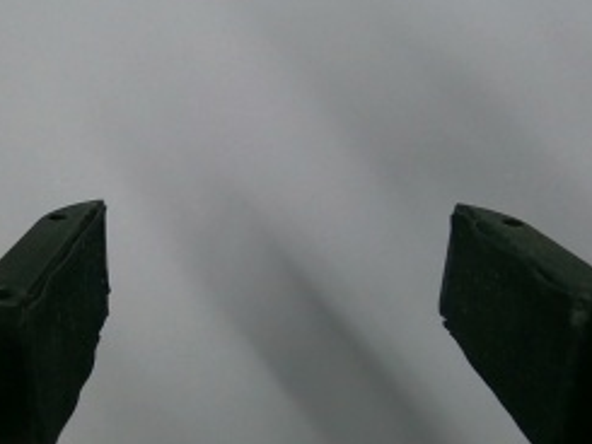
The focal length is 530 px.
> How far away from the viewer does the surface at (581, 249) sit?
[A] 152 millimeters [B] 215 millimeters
A
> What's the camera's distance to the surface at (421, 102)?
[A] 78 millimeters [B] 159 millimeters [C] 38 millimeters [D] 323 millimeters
B
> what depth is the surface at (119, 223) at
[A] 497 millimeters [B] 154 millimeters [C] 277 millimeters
B
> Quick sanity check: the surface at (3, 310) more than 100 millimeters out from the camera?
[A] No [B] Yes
A
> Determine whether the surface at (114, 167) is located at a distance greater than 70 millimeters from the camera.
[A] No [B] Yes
B
